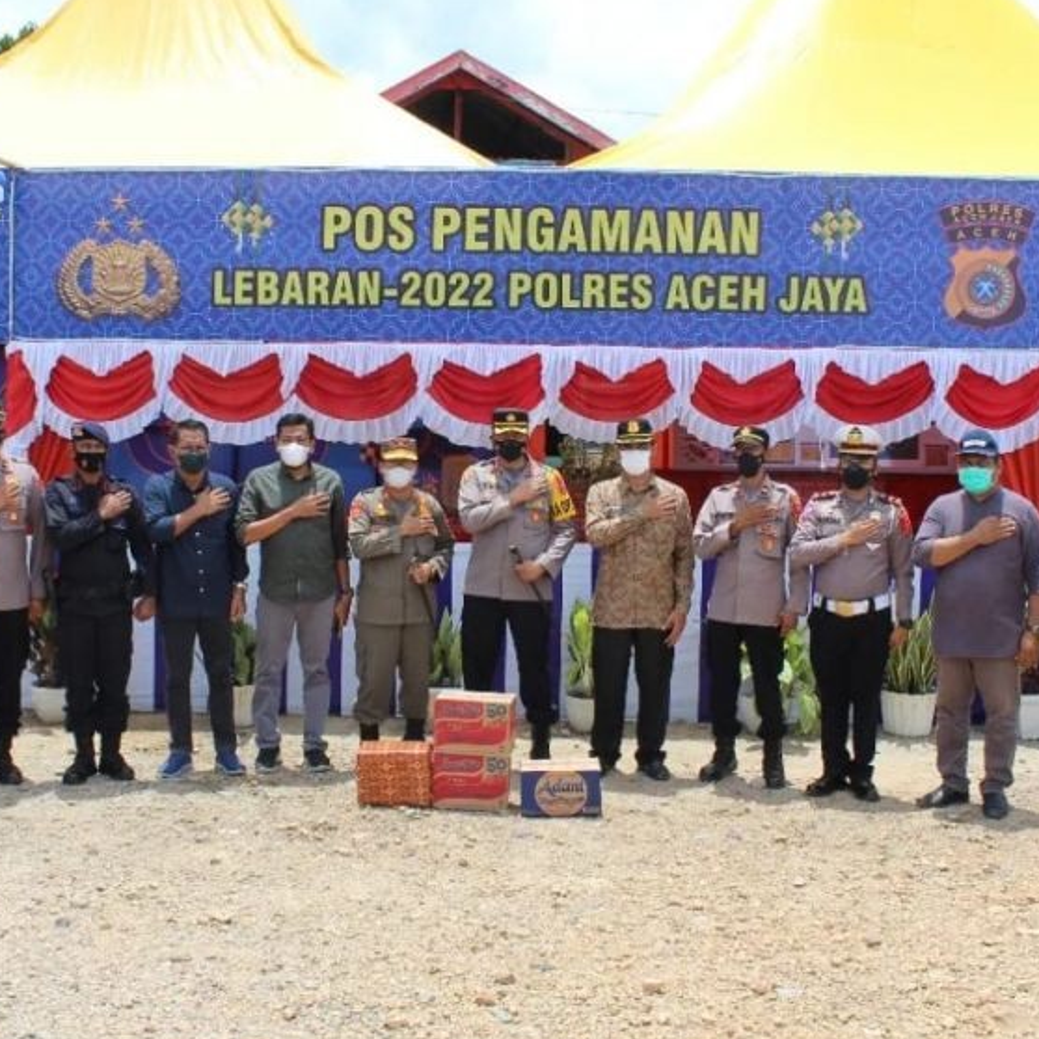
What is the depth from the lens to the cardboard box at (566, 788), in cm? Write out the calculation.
Edge pixels: (518, 788), (602, 788)
Real size across the view ≈ 32.6 cm
Size in pixels = 602 − 518 = 84 px
Focal length ≈ 1630 px
Distance = focal length × real size ÷ size in pixels = 1630 × 32.6 ÷ 84 = 632.6 cm
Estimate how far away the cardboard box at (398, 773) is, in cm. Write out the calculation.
Edge pixels: (355, 773), (432, 773)
Real size across the view ≈ 30.3 cm
Size in pixels = 432 − 355 = 77 px
Distance = focal length × real size ÷ size in pixels = 1630 × 30.3 ÷ 77 = 641.4 cm
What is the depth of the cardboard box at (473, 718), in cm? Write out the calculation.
Edge pixels: (429, 717), (516, 719)
Real size across the view ≈ 34.3 cm
Size in pixels = √((516 − 429)² + (719 − 717)²) = 87 px
Distance = focal length × real size ÷ size in pixels = 1630 × 34.3 ÷ 87 = 642.6 cm
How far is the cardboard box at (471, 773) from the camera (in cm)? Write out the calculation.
Edge pixels: (430, 777), (513, 777)
Real size across the view ≈ 32.6 cm
Size in pixels = 513 − 430 = 83 px
Distance = focal length × real size ÷ size in pixels = 1630 × 32.6 ÷ 83 = 640.2 cm
